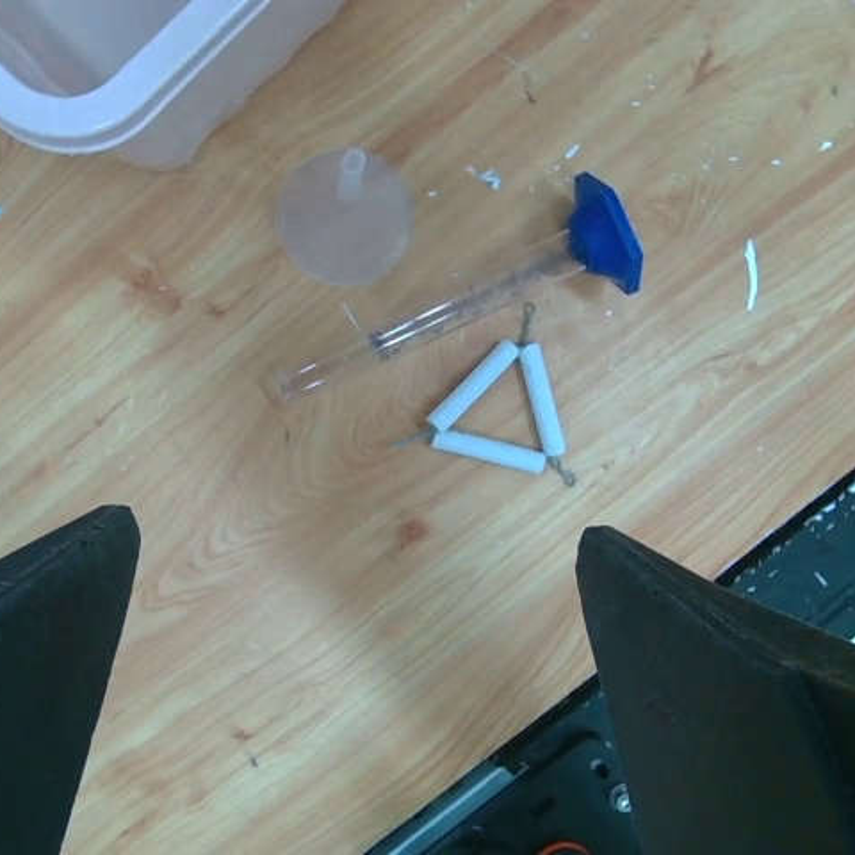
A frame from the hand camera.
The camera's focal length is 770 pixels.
Gripper needs to go left or right to reach the blue cap at pixel (x=602, y=236)? Tell me briefly.

My answer: right.

What distance is the blue cap at pixel (x=602, y=236) from the camera at? I need it in cm. Tell me briefly.

Roughly 33.3 centimeters.

